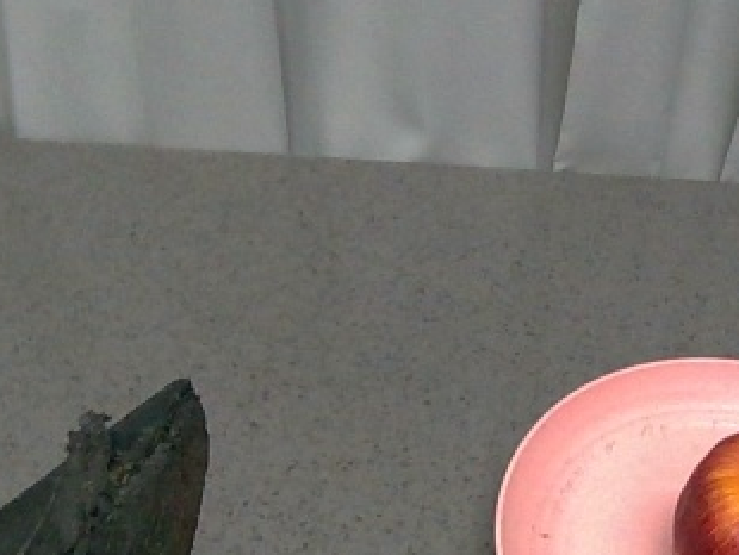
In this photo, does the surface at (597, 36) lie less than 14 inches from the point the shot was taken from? no
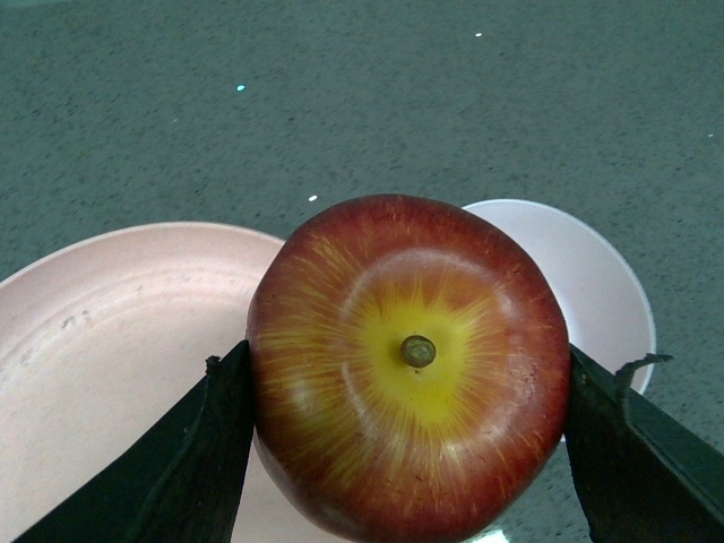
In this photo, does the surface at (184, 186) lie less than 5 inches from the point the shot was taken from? no
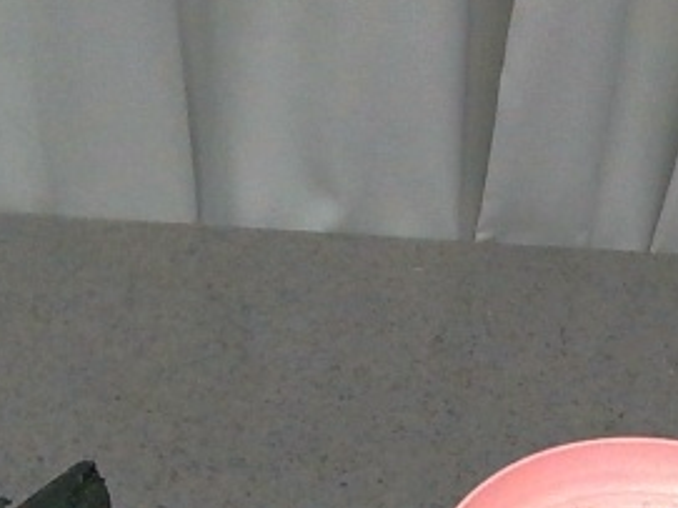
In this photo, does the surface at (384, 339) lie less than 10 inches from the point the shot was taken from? no
